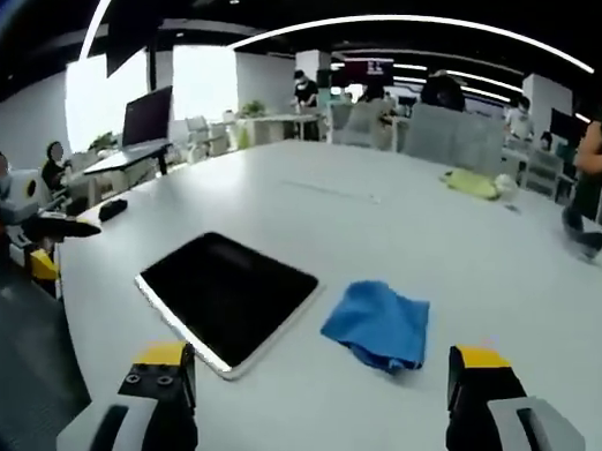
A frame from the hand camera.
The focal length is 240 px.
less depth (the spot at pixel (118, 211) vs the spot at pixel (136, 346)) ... the spot at pixel (136, 346)
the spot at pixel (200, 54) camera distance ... 429.4 cm
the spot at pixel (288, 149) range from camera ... 106.5 cm
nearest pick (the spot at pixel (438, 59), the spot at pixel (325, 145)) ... the spot at pixel (325, 145)
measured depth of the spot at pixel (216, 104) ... 495.8 cm
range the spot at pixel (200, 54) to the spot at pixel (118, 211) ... 578.2 cm
